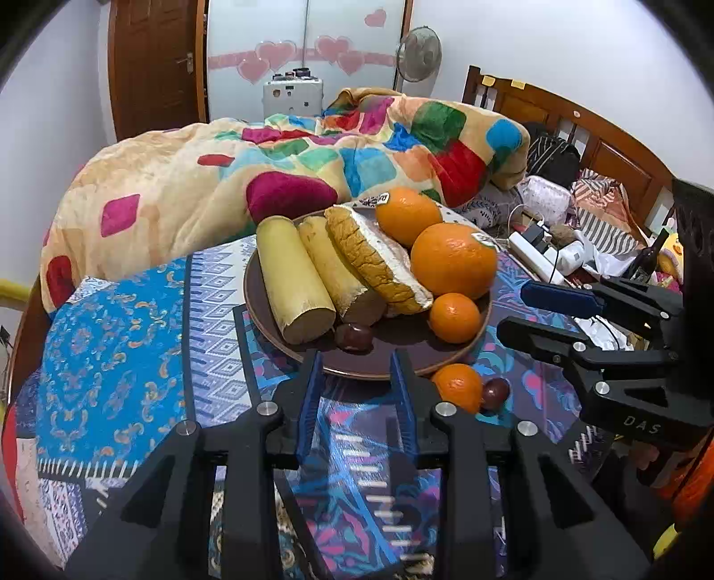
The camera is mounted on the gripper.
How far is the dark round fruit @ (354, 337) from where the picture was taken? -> The depth is 16.7 cm.
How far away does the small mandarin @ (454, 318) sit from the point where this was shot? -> 15.9 cm or so.
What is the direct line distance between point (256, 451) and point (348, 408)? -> Just about 9.7 cm.
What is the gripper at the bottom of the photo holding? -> Nothing; its jaws are open.
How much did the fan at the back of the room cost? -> Can't tell from the photo.
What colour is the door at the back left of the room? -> The door is dark brown.
